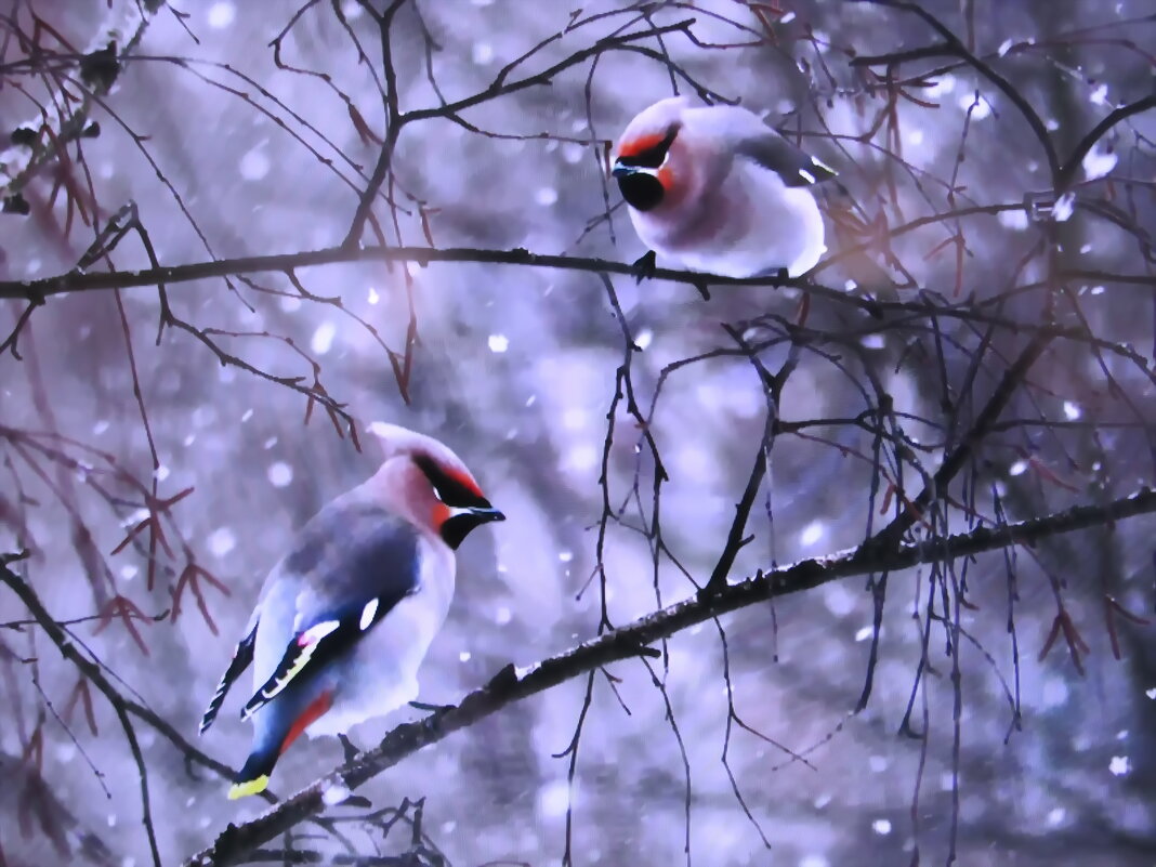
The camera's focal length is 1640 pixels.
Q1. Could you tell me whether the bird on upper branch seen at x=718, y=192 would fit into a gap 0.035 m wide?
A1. no

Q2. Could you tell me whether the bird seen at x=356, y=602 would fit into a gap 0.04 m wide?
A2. no

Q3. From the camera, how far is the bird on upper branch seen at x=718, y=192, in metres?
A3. about 0.705 m

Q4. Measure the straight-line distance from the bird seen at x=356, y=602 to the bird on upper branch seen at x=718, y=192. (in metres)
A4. about 0.233 m

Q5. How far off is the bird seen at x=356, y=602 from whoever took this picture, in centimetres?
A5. about 69.2 cm

